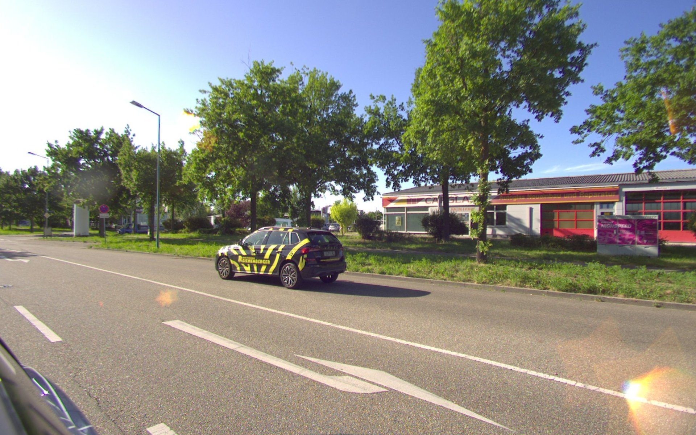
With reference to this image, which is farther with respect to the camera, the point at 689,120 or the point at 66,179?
the point at 66,179

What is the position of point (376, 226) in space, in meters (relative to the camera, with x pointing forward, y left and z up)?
(26.00, -2.40, -0.71)

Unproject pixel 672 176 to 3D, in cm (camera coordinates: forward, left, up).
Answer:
(2430, -2218, 261)

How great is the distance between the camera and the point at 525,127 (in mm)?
11172

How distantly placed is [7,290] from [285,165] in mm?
11013

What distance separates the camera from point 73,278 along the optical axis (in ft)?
34.4

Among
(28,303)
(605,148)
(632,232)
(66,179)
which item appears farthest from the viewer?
(66,179)

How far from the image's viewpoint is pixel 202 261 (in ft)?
56.3

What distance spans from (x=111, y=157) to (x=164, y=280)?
1167 inches

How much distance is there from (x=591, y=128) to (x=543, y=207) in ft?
41.5

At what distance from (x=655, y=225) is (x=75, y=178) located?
39429 mm

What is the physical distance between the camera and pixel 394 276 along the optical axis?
11.4 metres

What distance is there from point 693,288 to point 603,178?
23.8 meters

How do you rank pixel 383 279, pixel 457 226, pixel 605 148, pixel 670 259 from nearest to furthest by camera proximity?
pixel 383 279 < pixel 670 259 < pixel 605 148 < pixel 457 226

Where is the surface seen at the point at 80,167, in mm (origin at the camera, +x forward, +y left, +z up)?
(32030, 23238, 4188)

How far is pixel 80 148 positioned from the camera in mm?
33408

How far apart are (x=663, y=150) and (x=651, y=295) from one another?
552 inches

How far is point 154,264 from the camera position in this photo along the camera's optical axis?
15416 mm

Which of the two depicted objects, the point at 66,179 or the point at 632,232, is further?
the point at 66,179

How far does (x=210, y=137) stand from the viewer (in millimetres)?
16220

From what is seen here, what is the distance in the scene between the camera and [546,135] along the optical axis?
11.1m

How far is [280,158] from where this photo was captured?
57.8ft
